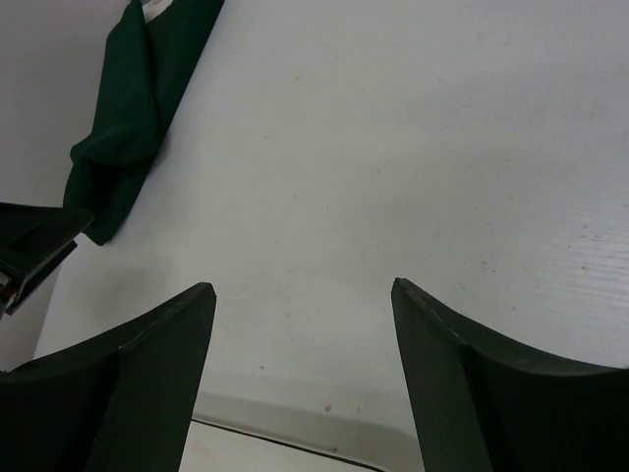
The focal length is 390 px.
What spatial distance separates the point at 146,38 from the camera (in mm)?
556

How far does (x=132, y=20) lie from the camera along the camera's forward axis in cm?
59.0

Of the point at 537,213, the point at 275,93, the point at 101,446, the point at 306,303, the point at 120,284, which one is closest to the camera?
the point at 101,446

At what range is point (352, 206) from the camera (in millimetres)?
299

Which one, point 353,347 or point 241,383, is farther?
point 241,383

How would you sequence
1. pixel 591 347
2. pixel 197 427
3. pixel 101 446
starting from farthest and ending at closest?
pixel 197 427, pixel 591 347, pixel 101 446

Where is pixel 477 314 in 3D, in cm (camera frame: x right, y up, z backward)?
(9.5, -4.4, -22.8)

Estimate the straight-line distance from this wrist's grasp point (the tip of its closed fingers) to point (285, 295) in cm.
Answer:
17.2

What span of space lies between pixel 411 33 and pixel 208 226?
25.5cm

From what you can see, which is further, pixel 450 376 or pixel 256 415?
pixel 256 415

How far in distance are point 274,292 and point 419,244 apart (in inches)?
5.08

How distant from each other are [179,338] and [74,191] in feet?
1.470

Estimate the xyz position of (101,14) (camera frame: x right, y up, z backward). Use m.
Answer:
(-0.370, 0.387, -0.662)

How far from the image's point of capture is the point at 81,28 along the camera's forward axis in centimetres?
64.0

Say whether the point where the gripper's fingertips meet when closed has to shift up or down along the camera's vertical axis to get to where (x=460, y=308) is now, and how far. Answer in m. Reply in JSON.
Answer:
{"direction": "down", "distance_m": 0.023}

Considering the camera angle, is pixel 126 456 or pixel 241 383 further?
pixel 241 383

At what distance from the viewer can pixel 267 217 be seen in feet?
1.149

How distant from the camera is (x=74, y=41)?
0.635 metres

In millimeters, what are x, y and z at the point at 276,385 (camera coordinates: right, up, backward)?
(-31, -115, -302)

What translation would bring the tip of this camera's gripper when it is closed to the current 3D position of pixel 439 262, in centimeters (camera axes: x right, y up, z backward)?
(8.4, 0.4, -9.9)

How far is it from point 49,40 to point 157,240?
0.427 m

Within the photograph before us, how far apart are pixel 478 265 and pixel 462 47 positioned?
15.9 centimetres

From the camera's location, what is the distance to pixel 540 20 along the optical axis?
24.7cm

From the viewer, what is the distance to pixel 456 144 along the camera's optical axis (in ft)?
0.856

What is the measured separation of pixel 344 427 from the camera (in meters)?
0.261

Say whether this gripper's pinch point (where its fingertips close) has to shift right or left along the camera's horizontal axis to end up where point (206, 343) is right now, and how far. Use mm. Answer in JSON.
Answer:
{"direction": "left", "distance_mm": 34}

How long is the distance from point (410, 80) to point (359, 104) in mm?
45
